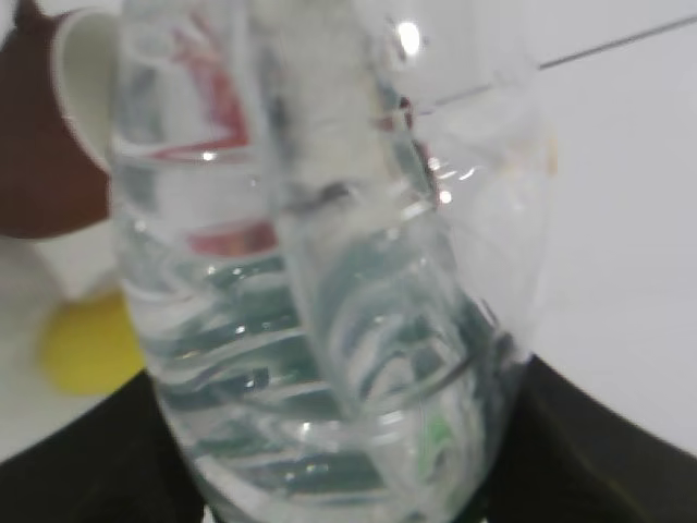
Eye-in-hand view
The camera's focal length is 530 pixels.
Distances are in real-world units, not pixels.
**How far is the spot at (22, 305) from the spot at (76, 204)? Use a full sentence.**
The direct distance between the spot at (22, 305) and the spot at (76, 204) works out to 0.058 m.

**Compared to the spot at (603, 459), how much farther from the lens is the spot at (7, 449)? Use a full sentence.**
The depth gap between the spot at (603, 459) and the farther spot at (7, 449) is 0.151 m.

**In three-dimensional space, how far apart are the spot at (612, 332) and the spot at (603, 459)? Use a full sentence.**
From the spot at (612, 332) to the spot at (603, 459) it is 0.379 m.

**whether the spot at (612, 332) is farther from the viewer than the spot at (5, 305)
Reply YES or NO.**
YES

